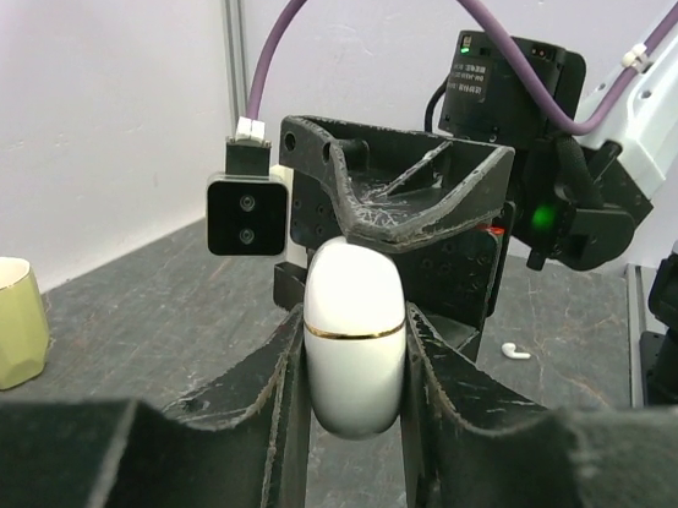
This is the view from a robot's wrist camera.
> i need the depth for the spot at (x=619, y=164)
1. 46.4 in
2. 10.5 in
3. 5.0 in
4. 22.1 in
2. 10.5 in
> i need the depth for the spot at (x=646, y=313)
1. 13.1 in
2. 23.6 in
2. 23.6 in
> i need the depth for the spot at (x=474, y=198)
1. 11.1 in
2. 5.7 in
2. 5.7 in
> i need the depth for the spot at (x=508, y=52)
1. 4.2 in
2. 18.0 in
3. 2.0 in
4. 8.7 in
4. 8.7 in
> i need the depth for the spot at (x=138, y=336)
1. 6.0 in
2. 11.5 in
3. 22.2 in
3. 22.2 in
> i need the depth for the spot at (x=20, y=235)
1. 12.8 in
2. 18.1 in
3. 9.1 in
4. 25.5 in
4. 25.5 in
